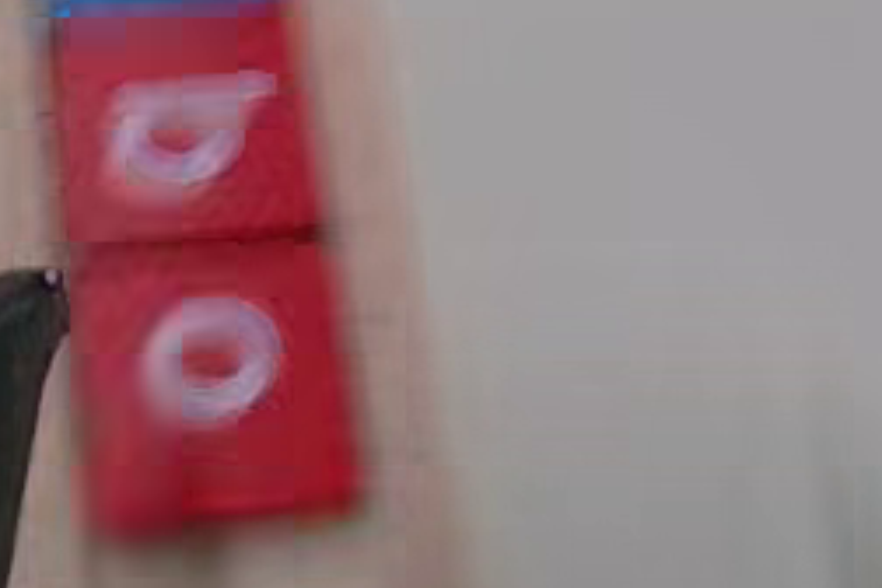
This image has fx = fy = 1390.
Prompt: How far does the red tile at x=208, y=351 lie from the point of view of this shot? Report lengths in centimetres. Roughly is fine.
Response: 16 centimetres

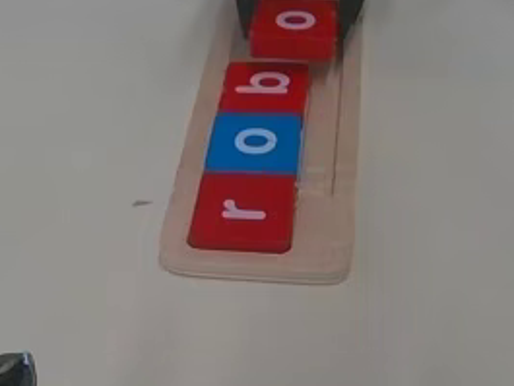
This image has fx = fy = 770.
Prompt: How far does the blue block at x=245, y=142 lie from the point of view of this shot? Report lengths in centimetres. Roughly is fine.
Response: 27 centimetres

